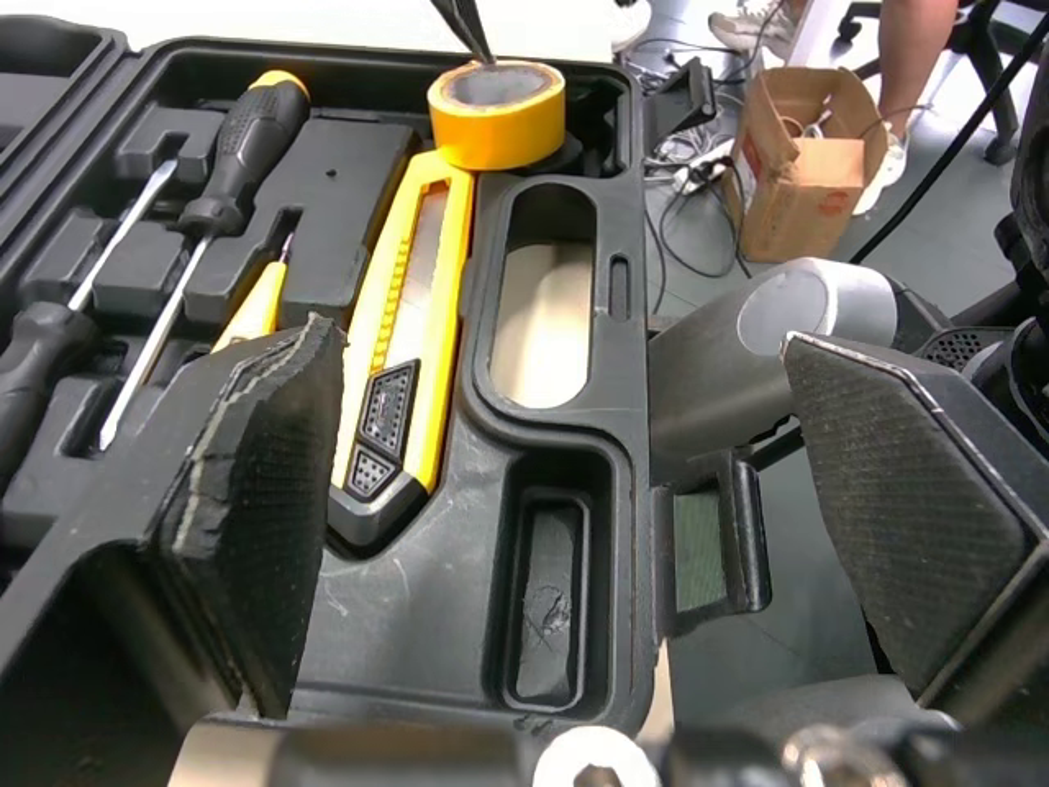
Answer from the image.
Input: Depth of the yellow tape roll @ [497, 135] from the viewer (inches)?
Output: The camera is 8.3 inches from the yellow tape roll @ [497, 135].
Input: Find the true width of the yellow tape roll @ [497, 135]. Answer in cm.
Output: It's about 4.5 centimetres across.
